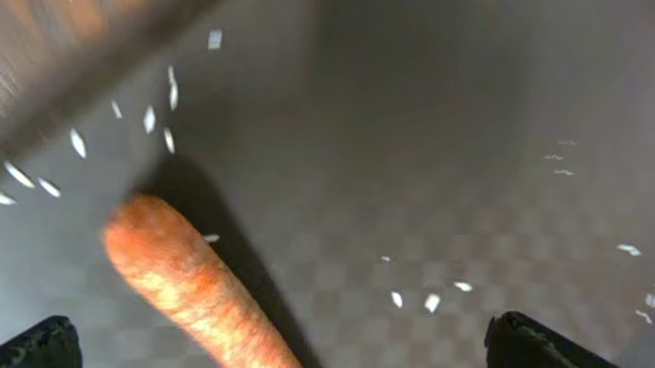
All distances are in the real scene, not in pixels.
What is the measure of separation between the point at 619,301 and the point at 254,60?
239 mm

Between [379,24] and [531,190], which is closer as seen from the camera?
[379,24]

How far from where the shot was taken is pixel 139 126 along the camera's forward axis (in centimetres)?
15.9

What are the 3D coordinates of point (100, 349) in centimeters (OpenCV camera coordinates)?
(-8.1, 5.9, 16.8)

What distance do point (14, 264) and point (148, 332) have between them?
2.06 inches

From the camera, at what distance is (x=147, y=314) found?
173 millimetres

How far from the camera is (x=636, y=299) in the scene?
0.936 feet

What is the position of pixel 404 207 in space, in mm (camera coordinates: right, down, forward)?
(32, 10, 210)

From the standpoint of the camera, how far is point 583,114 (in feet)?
0.796

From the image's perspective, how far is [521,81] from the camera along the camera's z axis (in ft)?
0.731

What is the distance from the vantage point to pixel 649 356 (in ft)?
0.962

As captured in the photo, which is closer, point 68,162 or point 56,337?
point 56,337

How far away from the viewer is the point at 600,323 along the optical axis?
277mm

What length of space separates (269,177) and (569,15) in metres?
0.156

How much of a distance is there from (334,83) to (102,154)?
8.8 cm

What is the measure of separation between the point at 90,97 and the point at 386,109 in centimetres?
11.1

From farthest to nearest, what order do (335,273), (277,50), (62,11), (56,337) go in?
(335,273)
(277,50)
(62,11)
(56,337)

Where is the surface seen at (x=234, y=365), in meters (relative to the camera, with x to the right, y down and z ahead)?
(-0.033, 0.064, 0.171)

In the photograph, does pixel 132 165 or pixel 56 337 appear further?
pixel 132 165

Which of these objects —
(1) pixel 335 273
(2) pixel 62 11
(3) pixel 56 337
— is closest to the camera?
(3) pixel 56 337

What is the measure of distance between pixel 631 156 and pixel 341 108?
16.7 centimetres

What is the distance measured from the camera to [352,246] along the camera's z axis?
20.3 centimetres

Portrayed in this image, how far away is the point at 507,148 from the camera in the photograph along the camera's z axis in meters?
0.227
